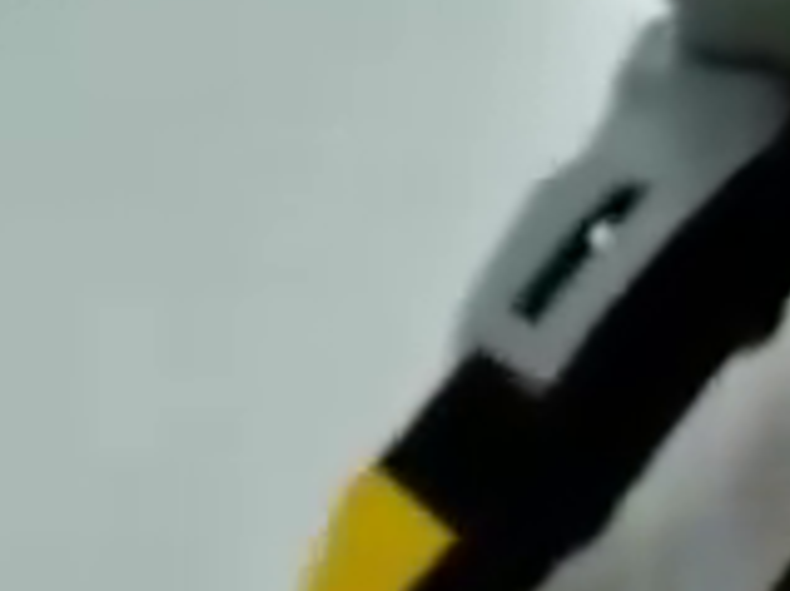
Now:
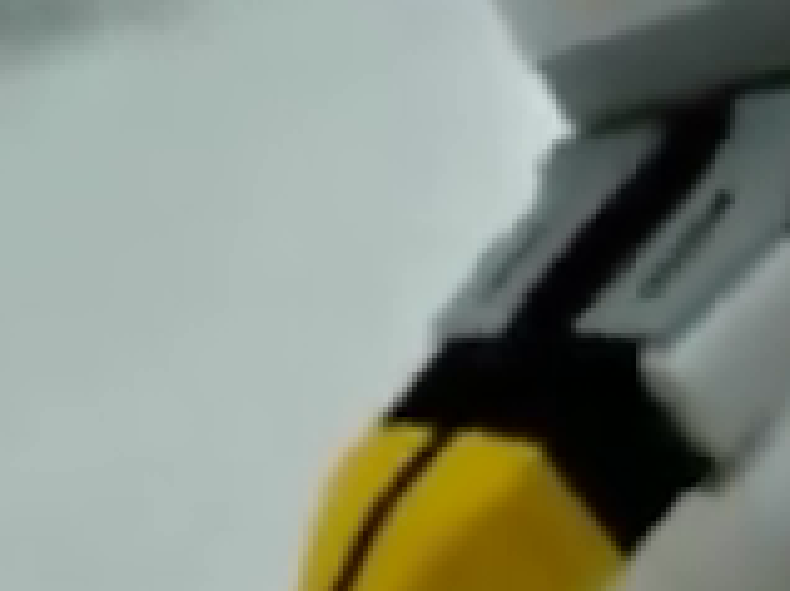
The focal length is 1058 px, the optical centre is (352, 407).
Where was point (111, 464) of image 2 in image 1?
[173, 360]
